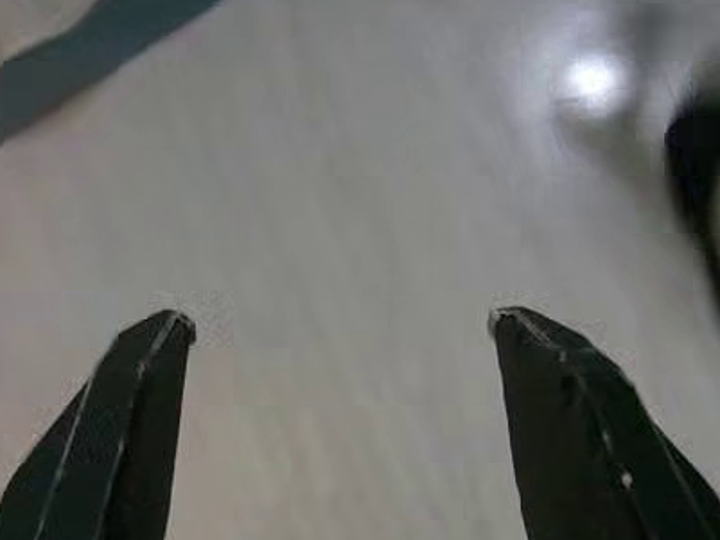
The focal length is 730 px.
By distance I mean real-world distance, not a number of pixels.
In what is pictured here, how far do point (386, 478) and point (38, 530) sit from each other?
2.570ft

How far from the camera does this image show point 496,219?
28.61 inches

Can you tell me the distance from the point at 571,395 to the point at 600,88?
2.102 feet

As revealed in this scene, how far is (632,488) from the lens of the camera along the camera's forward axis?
0.073m

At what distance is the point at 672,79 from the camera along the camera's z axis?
64.7 cm

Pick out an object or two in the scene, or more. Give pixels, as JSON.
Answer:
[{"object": "dark blue strip", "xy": [60, 67]}]

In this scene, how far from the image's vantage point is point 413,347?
78.0cm

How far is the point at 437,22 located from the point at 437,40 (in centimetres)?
1.7

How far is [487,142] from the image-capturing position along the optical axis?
0.718 metres

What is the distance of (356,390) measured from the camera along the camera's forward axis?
817 mm

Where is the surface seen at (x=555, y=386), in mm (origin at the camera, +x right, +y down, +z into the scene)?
(23, 14, 91)

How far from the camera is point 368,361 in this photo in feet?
2.638

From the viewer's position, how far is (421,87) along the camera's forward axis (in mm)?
732

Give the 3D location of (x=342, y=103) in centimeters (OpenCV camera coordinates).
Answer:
(-1.9, -17.4, 76.3)
